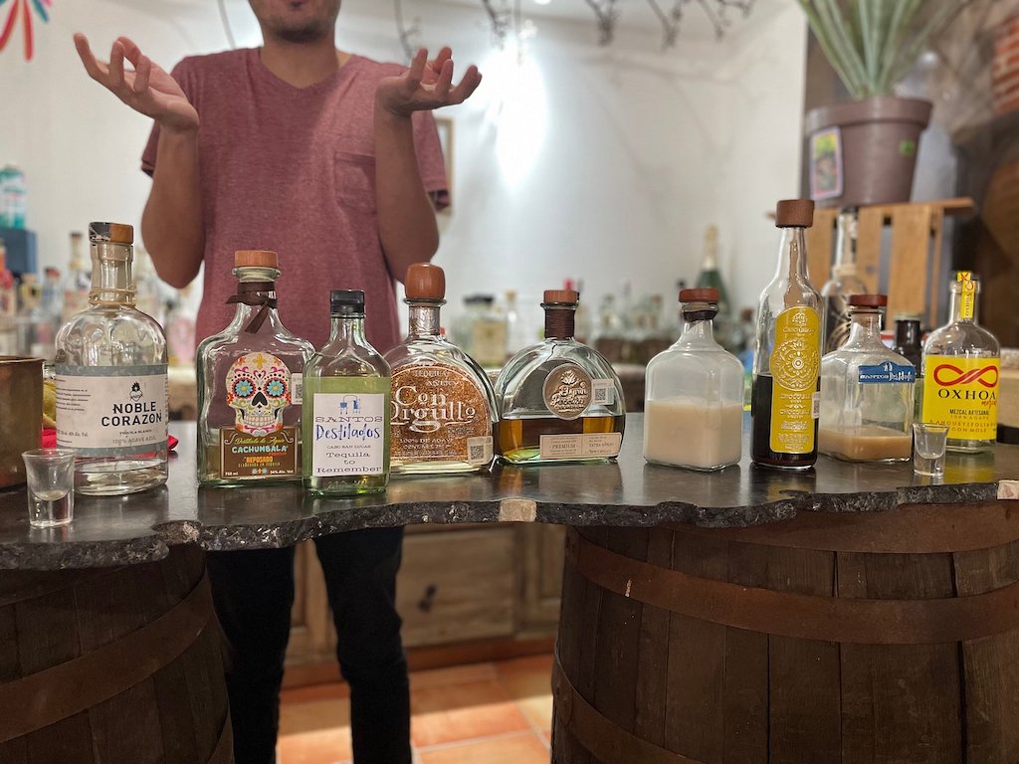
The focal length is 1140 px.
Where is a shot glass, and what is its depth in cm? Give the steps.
Position in the image: (50, 485)
Edges: (49, 449), (51, 526)
Span in pixels = √((51 − 49)² + (526 − 449)²) = 77 px
Real span ≈ 7.0 cm
Depth = focal length × real span ÷ span in pixels = 1140 × 7.0 ÷ 77 = 103.6 cm
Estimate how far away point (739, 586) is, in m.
1.156
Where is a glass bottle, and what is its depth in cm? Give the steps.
Position in the image: (113, 378)
Edges: (107, 223), (115, 494)
Span in pixels = √((115 − 107)² + (494 − 223)²) = 271 px
Real span ≈ 26.4 cm
Depth = focal length × real span ÷ span in pixels = 1140 × 26.4 ÷ 271 = 111.1 cm
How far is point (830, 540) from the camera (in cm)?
114.9
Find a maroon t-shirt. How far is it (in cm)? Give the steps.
Position in the image: (295, 185)
Edges: (248, 49), (380, 350)
Span in pixels = √((380 − 248)² + (350 − 49)²) = 329 px
Real span ≈ 43.4 cm
Depth = focal length × real span ÷ span in pixels = 1140 × 43.4 ÷ 329 = 150.4 cm
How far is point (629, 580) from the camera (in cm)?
121.1
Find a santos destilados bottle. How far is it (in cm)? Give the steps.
Position in the image: (346, 408)
Edges: (344, 495), (348, 289)
Span in pixels = √((348 − 344)² + (495 − 289)²) = 206 px
Real span ≈ 20.1 cm
Depth = focal length × real span ÷ span in pixels = 1140 × 20.1 ÷ 206 = 111.2 cm
